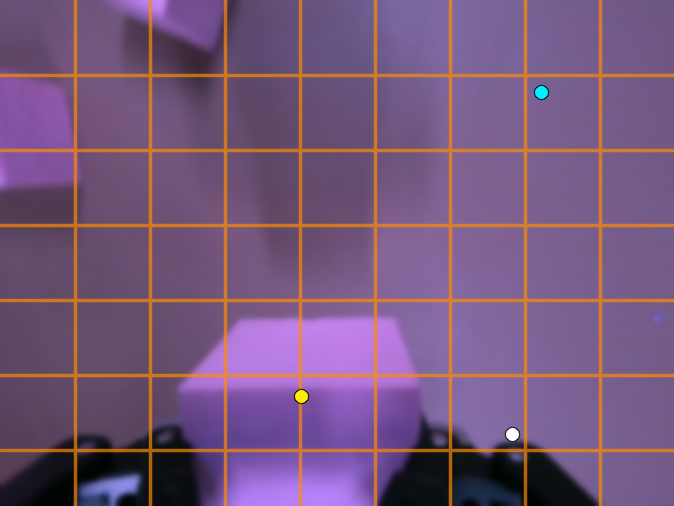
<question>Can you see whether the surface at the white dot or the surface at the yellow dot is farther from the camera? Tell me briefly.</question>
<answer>The surface at the white dot is further away.</answer>
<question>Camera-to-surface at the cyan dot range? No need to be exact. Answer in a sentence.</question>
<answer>The surface at the cyan dot sits about 232 millimetres away.</answer>
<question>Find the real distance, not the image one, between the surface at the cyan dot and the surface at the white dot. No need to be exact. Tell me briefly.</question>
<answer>Around 222 millimetres, point to point.</answer>
